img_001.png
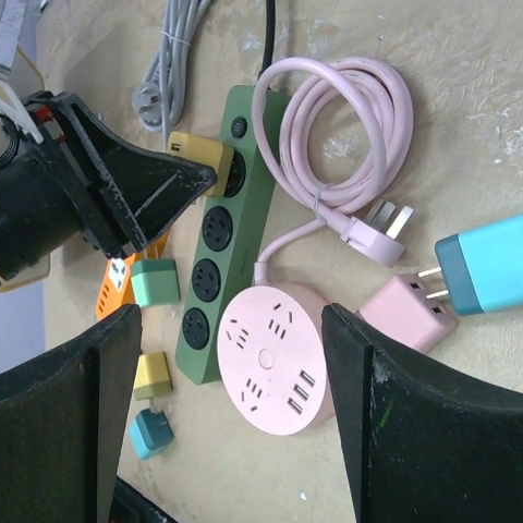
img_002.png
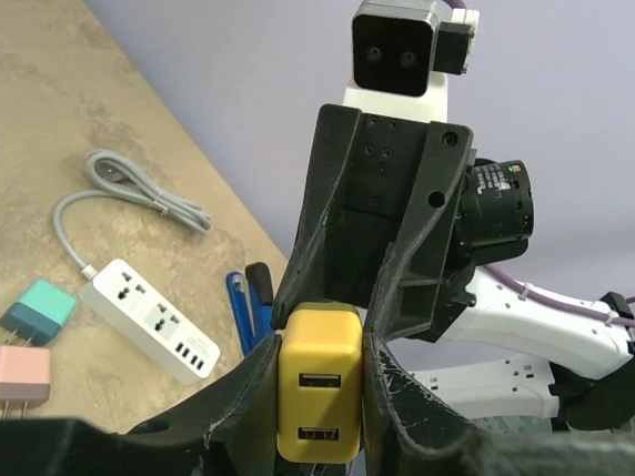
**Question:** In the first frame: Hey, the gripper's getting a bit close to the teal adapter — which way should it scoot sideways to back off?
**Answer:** Left.

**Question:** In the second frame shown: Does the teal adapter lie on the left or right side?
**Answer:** Left.

